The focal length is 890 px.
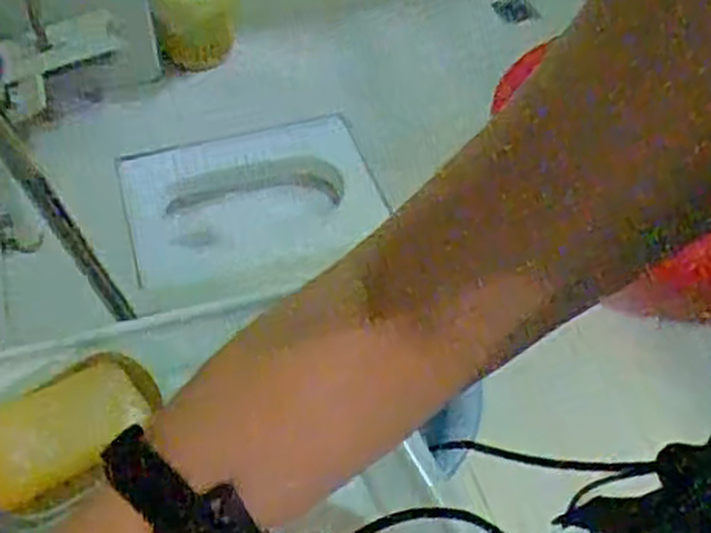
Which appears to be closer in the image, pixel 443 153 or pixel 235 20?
pixel 235 20

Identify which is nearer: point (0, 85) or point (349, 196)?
point (0, 85)

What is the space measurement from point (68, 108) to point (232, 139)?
0.089 m

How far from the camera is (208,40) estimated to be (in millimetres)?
389

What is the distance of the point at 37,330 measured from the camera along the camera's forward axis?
563mm

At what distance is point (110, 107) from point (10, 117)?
0.055m

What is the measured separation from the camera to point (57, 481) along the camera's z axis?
0.506m

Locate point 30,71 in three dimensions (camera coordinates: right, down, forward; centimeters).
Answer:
(-14.9, -9.0, 39.6)

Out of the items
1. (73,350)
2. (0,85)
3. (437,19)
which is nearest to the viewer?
(0,85)

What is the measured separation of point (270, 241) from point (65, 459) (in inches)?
7.22

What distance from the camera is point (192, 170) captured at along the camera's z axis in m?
0.493

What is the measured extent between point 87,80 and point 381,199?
0.722 ft

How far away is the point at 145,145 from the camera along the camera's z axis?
0.467 meters

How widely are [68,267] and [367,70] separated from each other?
0.227m

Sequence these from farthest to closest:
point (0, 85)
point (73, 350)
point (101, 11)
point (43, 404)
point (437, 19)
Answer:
point (73, 350)
point (43, 404)
point (437, 19)
point (0, 85)
point (101, 11)

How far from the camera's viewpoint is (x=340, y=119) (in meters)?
0.495

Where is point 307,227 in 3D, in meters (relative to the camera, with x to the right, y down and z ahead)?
(-0.031, -0.025, 0.564)

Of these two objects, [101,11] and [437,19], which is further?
[437,19]

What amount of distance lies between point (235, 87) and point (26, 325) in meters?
0.232

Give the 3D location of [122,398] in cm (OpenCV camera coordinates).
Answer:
(-14.3, 8.1, 53.5)

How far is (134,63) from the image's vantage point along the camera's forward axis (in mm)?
401

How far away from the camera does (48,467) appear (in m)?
0.507

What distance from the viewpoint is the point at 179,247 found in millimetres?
546
